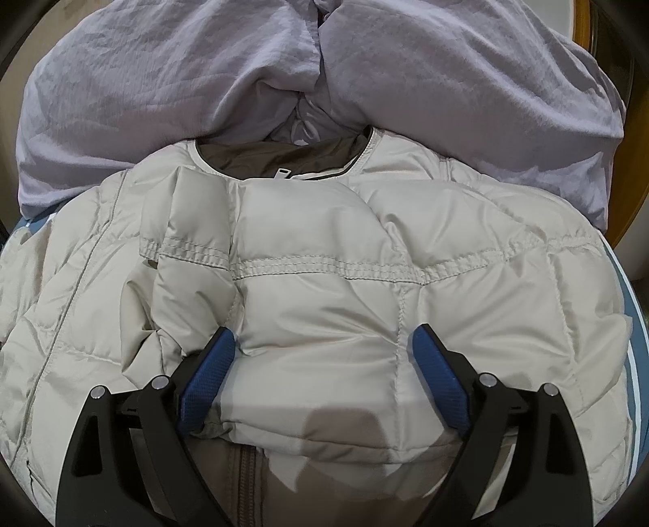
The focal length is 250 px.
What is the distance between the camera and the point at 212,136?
0.231 metres

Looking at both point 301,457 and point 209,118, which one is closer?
point 301,457

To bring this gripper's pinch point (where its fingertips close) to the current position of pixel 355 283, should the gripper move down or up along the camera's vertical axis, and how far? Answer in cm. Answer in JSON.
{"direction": "up", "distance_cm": 2.8}

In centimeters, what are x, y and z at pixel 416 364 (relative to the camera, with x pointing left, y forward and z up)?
(-3.9, 9.5, -4.3)

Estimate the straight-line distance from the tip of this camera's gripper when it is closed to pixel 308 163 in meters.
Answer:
0.153

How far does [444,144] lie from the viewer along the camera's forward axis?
0.215 m

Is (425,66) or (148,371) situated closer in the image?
(148,371)

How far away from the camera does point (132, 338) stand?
77 millimetres

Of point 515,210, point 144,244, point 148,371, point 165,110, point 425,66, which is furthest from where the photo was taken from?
point 165,110

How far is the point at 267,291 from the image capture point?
10.3 cm

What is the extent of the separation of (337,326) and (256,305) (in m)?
0.035

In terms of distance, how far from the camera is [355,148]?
0.225 metres

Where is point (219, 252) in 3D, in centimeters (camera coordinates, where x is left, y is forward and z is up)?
(4.7, 10.5, 0.5)

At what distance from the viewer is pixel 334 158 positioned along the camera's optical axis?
0.720 ft

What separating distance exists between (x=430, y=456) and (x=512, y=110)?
0.288 metres

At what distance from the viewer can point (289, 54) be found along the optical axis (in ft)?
0.580

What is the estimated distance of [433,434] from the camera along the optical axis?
6.8cm

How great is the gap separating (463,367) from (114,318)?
17.2cm

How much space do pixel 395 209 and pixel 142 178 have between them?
23.1 centimetres

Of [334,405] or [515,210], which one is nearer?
[334,405]

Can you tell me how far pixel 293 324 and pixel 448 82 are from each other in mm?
238

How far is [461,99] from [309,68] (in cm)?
15.0

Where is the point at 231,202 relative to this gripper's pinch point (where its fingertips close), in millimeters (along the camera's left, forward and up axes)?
(52, 1, 70)

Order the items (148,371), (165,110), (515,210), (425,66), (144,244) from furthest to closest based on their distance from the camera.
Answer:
(165,110), (425,66), (515,210), (144,244), (148,371)

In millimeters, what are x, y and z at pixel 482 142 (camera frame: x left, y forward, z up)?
(-166, 200, 127)

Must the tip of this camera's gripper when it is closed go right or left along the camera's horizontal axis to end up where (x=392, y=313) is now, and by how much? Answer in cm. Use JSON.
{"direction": "right", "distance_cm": 2.9}

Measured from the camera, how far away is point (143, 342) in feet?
0.262
